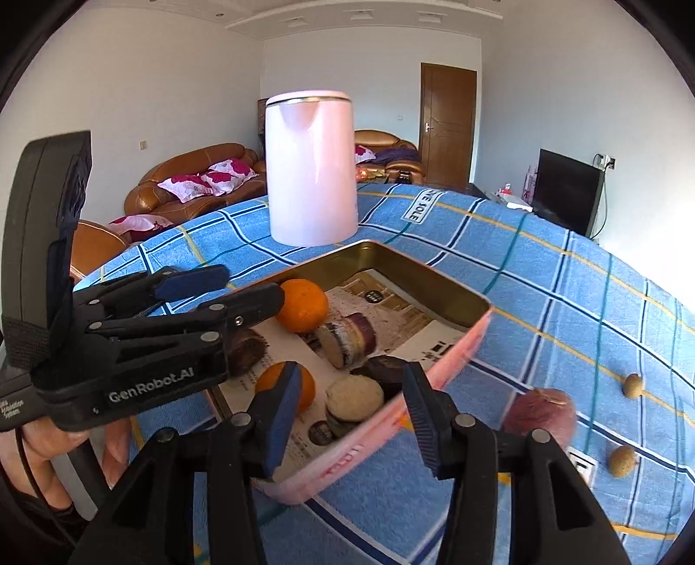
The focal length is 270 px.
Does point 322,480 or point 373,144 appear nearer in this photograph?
point 322,480

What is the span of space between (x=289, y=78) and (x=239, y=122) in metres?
1.091

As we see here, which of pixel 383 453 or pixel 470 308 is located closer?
pixel 383 453

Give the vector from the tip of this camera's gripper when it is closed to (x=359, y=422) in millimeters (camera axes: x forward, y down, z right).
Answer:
(2, 29, 4)

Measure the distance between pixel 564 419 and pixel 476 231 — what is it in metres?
0.295

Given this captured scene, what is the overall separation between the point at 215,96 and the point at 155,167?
59.19 inches

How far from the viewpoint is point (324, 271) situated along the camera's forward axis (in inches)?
10.04

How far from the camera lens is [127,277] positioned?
133 millimetres

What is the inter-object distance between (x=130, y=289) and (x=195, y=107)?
3559 mm

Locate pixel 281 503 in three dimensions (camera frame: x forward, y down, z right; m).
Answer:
(0.115, 0.116, -0.039)

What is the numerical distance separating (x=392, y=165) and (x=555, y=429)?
3.274 metres

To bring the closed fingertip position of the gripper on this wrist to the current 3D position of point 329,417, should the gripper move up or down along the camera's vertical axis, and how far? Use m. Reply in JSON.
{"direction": "down", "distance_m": 0.030}

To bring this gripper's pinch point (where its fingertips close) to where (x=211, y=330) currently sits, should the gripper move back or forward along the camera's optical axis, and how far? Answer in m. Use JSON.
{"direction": "back", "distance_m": 0.035}

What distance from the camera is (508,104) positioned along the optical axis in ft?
6.711

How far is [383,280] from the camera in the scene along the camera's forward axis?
0.278 meters

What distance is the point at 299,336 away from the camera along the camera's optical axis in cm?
22.3

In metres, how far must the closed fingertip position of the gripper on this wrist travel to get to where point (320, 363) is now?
0.075

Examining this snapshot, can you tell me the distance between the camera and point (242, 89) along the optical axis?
110.33 inches

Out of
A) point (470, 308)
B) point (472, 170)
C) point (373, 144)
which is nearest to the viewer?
point (470, 308)

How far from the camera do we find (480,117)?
3.043m

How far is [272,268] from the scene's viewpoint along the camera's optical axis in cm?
31.6

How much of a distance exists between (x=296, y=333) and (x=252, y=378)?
5.7 centimetres

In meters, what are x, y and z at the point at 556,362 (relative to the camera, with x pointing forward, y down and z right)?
(0.186, 0.058, 0.189)

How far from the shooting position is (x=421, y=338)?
0.720ft

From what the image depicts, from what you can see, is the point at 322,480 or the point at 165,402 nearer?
the point at 165,402

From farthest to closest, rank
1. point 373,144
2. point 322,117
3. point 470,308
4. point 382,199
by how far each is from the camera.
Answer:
point 373,144
point 382,199
point 322,117
point 470,308

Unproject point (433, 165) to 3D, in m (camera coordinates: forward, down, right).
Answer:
(3.697, -2.114, 1.312)
